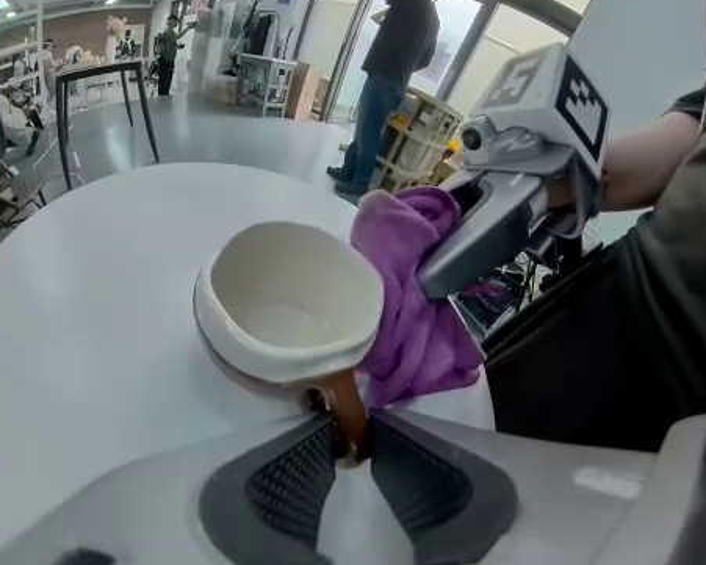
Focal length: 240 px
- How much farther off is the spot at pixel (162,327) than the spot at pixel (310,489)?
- 6 centimetres
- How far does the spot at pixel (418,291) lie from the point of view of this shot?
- 13 centimetres
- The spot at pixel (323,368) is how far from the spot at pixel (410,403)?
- 12 centimetres
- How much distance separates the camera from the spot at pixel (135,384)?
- 11 centimetres
